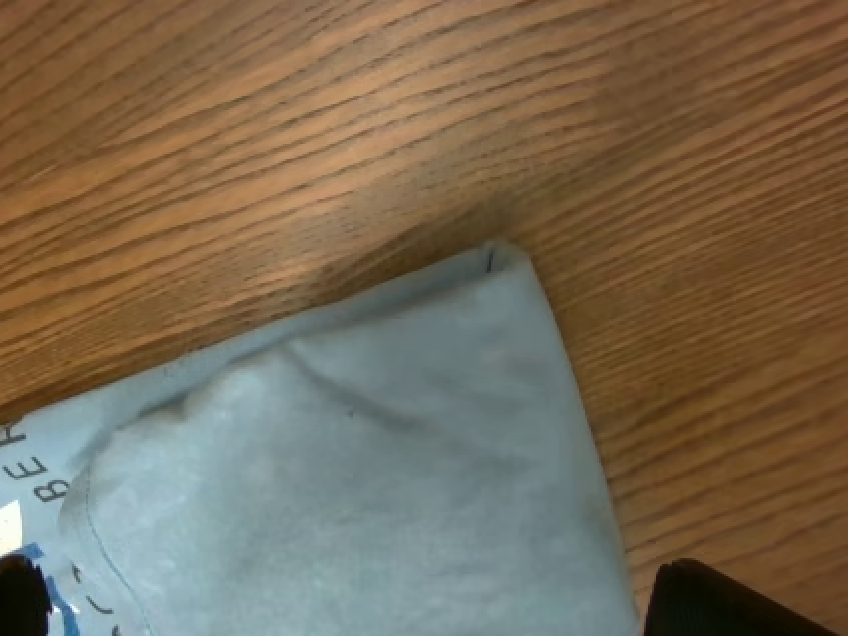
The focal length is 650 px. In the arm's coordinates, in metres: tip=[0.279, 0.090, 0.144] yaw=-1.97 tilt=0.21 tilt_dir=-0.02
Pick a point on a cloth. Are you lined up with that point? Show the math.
Cloth: pixel (342, 535)
Spot straight below the gripper: (378, 377)
Offset right in the picture ≈ -0.011 m
Offset up in the picture ≈ -0.056 m
Picture right, in the arm's axes = (cos(yaw), sin(yaw)) = (cos(-1.97), sin(-1.97)) = (-0.389, -0.921)
Picture up, in the arm's axes = (-sin(yaw), cos(yaw)) = (0.921, -0.389)
Move = offset right × picture right + offset up × picture up = -0.011 × (-0.389, -0.921) + (-0.056) × (0.921, -0.389) = (-0.047, 0.032) m
Target = tip + move = (0.279, 0.090) + (-0.047, 0.032) = (0.232, 0.122) m
Length of the move = √((-0.047)² + 0.032²) = 0.057 m
Lined up (within 0.02 m)? 0.057 ≥ 0.02, so no
